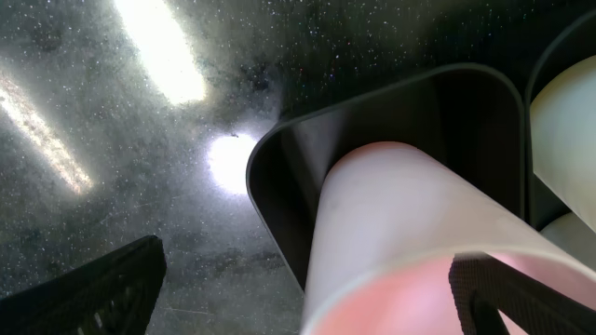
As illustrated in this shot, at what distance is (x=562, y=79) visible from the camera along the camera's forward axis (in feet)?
0.407

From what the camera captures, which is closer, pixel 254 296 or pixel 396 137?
pixel 396 137

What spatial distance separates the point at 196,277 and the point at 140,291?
9.7 cm

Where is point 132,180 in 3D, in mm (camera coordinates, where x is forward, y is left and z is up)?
(150, 80, -6)

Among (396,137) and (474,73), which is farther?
(396,137)

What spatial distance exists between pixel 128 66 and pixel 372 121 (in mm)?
108

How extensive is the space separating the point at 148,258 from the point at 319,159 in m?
0.084

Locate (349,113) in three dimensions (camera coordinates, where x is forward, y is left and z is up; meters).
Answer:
(0.135, -0.025, 0.024)

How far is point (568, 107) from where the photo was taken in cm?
11.4

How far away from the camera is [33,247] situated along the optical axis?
0.169m

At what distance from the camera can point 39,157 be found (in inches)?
5.66

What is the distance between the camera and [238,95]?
131 millimetres

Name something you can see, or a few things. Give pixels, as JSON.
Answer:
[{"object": "pink cup", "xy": [409, 232]}, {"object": "black plastic rack", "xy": [278, 186]}]

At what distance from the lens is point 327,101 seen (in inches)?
5.22

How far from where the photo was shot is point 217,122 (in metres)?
0.136

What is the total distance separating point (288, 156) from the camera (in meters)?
0.144

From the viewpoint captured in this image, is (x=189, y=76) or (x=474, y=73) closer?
(x=474, y=73)

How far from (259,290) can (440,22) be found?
16.9 cm
